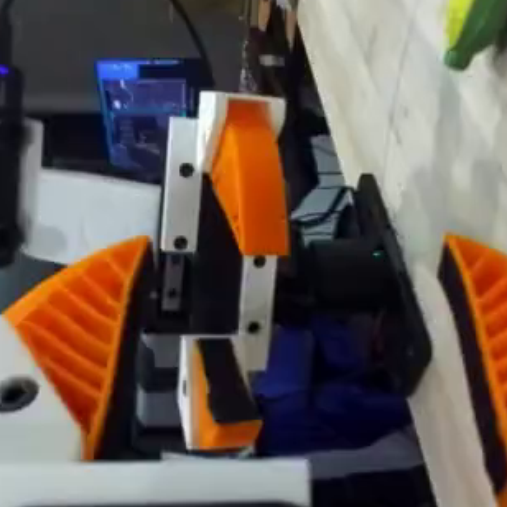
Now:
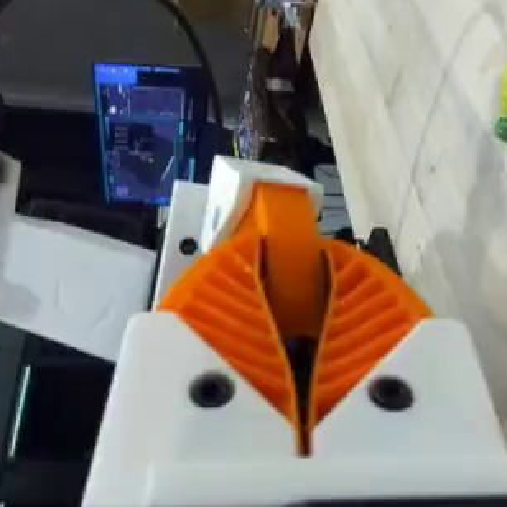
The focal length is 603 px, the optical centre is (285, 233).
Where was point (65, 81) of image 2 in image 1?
[69, 83]
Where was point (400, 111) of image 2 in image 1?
[377, 66]
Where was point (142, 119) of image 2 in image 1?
[146, 111]
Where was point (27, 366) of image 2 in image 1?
hidden
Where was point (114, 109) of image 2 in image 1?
[118, 103]
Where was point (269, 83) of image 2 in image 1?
[262, 59]
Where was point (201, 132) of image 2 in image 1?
hidden
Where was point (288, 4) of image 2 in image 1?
out of view
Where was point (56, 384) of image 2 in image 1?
hidden
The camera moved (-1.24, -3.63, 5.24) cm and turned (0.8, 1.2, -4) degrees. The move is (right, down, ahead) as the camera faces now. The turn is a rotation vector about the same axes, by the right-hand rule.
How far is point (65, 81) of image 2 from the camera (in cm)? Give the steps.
Match in image 1: (69, 83)
Lens distortion: small
Corrected for the turn = (69, 83) rotated by (-0.8, -1.2, 4) degrees = (66, 76)
Disparity in y = 76 - 81 = -5 px, too small to triangulate
Depth by eye ~ 292.4 cm
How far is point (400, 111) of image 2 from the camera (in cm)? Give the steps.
Match in image 1: (377, 66)
Lens distortion: small
Corrected for the turn = (377, 66) rotated by (-0.8, -1.2, 4) degrees = (375, 82)
Disparity in y = 82 - 111 = -29 px
Pixels from centre = 82 - 233 = -151 px
Depth = (focal length * move down - pixels from centre * move ahead) / disparity = (603 * (-3.63) - (-151) * 5.24) / (-29) = (-2188.89 - (-791.24)) / (-29) = -1397.65 / (-29) = 48.2 cm
